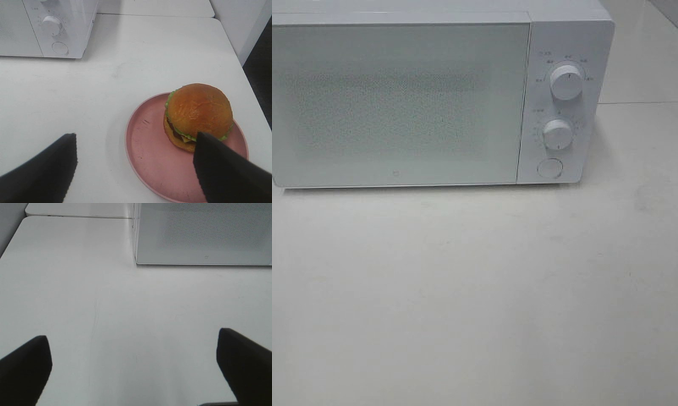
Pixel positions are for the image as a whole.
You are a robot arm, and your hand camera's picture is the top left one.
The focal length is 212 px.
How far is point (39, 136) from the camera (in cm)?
37.5
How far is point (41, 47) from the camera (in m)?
0.479
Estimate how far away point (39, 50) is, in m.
0.487
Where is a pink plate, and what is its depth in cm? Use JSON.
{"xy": [149, 148], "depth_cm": 36.5}
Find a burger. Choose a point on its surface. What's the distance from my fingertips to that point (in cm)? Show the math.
Where the fingertips would meet: at (136, 148), depth ≈ 12.0 cm
Burger: at (199, 115), depth ≈ 30.9 cm
Ahead = object depth − fingertip depth = 30.9 − 12.0 = 18.9 cm
Right of the fingertips ≈ 9.2 cm
Down from the fingertips ≈ 0.1 cm
Distance = √(ahead² + right² + down²) = √(18.9² + 9.2² + 0.1²) = 21.0 cm
